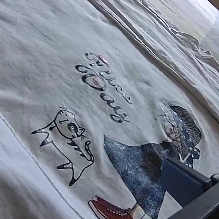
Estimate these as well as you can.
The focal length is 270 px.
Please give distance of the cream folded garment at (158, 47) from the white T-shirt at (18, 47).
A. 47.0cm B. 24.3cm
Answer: B
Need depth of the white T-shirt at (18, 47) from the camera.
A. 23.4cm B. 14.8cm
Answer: A
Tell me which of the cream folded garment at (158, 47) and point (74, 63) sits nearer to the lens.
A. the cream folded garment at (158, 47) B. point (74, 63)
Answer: B
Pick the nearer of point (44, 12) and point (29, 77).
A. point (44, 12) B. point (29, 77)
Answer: B
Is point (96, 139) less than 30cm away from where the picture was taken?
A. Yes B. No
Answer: A
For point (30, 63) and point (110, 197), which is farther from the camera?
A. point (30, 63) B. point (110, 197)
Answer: A
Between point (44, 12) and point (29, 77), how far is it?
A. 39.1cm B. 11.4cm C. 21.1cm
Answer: B
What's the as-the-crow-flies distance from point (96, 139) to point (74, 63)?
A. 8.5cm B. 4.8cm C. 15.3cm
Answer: A
